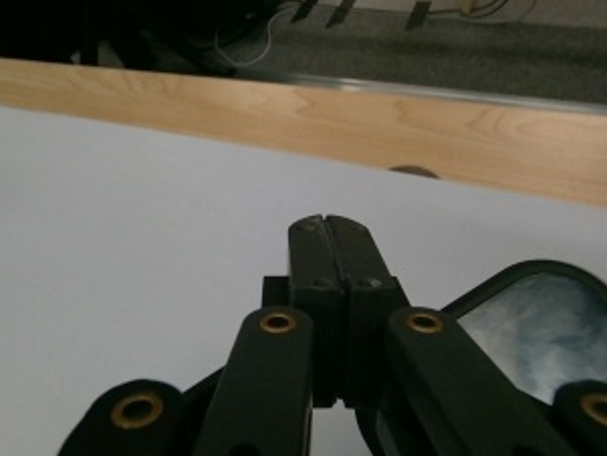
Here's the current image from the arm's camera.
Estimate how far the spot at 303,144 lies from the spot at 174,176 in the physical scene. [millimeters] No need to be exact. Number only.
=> 92
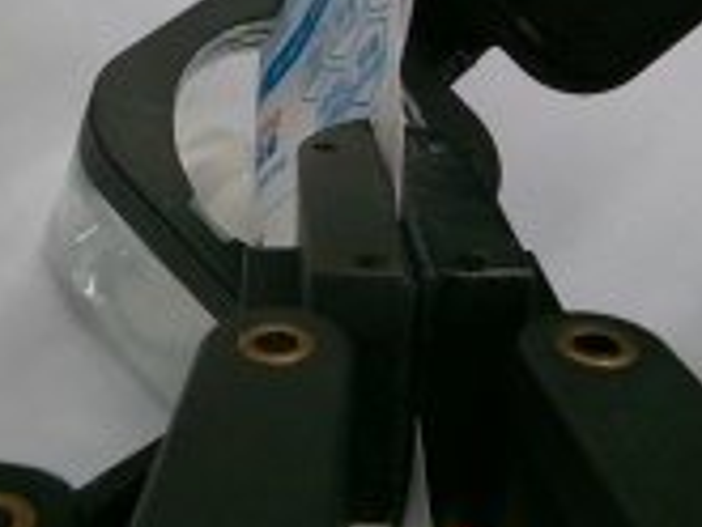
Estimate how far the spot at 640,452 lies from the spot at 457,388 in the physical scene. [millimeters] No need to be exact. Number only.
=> 25
